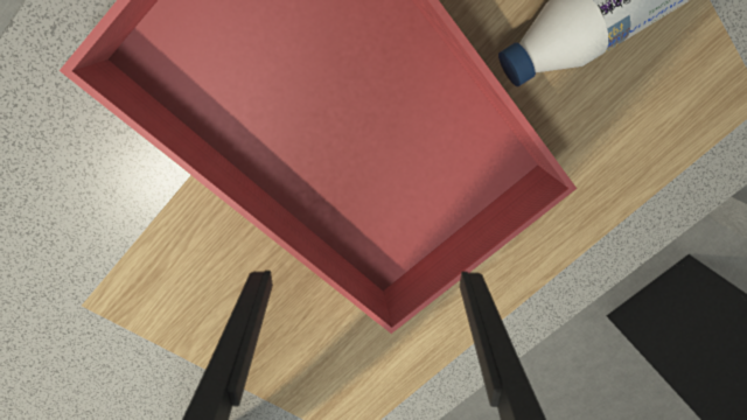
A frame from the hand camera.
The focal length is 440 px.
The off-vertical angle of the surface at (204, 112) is 90 degrees.
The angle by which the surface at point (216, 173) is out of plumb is 0 degrees.
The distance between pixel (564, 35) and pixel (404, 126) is 5.3 inches.
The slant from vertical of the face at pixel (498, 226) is 0 degrees.
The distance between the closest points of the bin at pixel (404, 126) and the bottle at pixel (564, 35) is 0.6 inches.
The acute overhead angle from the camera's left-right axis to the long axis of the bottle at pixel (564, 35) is 31 degrees.
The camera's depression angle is 63 degrees.
